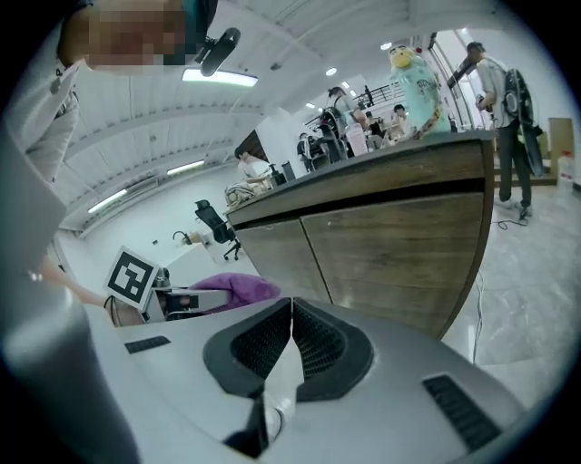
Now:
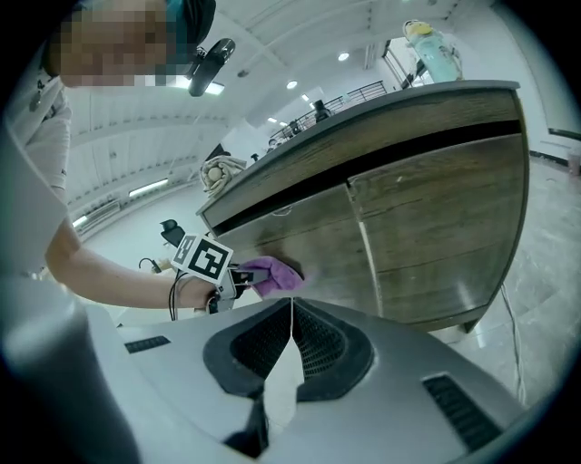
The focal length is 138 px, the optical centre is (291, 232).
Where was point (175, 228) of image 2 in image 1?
[208, 208]
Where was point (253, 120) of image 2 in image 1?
[289, 108]
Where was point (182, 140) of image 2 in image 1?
[218, 126]
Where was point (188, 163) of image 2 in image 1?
[224, 146]
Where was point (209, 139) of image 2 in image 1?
[244, 125]
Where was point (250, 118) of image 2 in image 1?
[285, 105]
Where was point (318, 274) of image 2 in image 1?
[291, 267]
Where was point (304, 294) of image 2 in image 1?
[286, 279]
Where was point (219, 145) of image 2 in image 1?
[253, 131]
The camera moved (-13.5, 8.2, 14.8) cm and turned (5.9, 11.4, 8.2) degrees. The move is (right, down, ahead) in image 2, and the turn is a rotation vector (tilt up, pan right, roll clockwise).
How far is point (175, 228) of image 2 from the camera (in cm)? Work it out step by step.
In image 1: (208, 208)
Lens distortion: too large to triangulate
Estimated depth ≈ 180.8 cm
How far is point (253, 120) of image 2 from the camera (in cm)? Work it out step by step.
In image 1: (289, 108)
Lens distortion: too large to triangulate
Estimated depth ≈ 281.0 cm
